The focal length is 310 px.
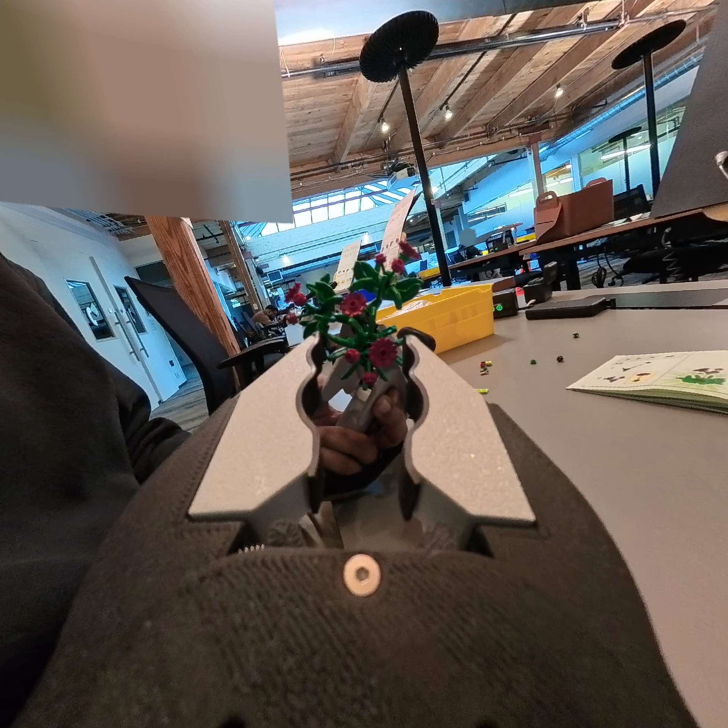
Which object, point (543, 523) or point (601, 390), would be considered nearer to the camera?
point (543, 523)

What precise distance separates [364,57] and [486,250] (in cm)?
251.3

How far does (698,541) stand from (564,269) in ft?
8.903

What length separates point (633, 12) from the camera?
12.771ft

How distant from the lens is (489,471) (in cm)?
7.2

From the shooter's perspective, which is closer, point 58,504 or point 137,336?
point 58,504

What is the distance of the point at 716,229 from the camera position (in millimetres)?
1411

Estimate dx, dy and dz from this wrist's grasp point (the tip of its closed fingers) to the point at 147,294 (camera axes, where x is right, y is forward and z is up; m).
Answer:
(-0.755, 0.913, 0.228)

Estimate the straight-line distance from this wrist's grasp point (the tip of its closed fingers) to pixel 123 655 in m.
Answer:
0.128

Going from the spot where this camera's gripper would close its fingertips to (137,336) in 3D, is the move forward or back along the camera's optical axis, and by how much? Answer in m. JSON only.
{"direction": "forward", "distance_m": 4.500}

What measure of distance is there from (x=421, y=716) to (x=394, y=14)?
10.604 feet

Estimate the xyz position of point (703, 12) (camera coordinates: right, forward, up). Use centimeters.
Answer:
(468.7, 421.6, 485.4)

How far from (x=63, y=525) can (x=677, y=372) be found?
0.475m

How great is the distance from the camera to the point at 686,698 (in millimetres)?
110

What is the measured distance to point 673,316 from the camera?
0.450m

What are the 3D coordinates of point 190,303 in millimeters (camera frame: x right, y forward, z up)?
(-1019, 1790, 357)

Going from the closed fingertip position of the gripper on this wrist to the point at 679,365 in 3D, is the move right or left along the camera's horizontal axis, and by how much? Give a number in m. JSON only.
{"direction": "right", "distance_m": 0.304}

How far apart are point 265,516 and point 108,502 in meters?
0.201

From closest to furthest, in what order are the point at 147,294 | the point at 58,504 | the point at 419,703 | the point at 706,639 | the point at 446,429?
the point at 419,703 → the point at 446,429 → the point at 706,639 → the point at 58,504 → the point at 147,294

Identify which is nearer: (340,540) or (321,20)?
(340,540)

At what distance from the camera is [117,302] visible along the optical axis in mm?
4517

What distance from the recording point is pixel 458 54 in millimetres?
3427

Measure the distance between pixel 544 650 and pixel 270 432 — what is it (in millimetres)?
67

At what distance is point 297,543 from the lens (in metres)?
0.058

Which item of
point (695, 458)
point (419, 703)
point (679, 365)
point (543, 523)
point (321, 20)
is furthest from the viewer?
point (321, 20)

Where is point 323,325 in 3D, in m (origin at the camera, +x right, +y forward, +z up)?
(-0.023, 0.173, 0.022)

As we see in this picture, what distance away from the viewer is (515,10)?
2251mm
